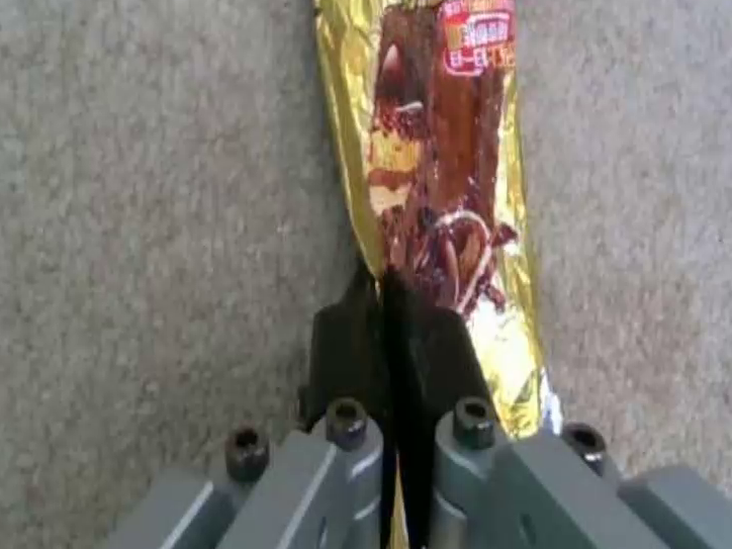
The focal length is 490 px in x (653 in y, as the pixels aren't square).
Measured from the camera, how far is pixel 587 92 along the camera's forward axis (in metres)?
0.194

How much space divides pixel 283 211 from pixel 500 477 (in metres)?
0.080

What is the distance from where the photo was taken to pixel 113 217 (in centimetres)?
11.8

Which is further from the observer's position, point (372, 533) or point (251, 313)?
point (251, 313)

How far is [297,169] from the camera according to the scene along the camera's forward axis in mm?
141

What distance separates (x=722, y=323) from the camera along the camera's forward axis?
20.7cm

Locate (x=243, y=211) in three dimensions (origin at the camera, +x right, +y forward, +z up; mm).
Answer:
(-33, 132, 13)

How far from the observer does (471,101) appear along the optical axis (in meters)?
0.156

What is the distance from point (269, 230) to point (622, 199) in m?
0.138

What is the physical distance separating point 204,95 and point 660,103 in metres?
0.184

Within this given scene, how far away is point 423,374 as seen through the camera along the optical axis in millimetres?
105

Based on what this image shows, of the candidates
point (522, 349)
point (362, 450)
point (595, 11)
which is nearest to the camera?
point (362, 450)

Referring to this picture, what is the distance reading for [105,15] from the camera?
12.5cm

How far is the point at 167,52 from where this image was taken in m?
0.130

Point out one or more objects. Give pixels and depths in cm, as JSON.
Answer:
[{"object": "gold-brown candy wrapper", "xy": [438, 166], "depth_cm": 15.1}]

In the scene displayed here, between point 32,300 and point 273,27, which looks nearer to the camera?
point 32,300

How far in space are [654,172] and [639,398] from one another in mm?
70

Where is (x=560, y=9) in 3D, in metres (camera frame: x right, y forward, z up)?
(0.074, 0.195, 0.076)
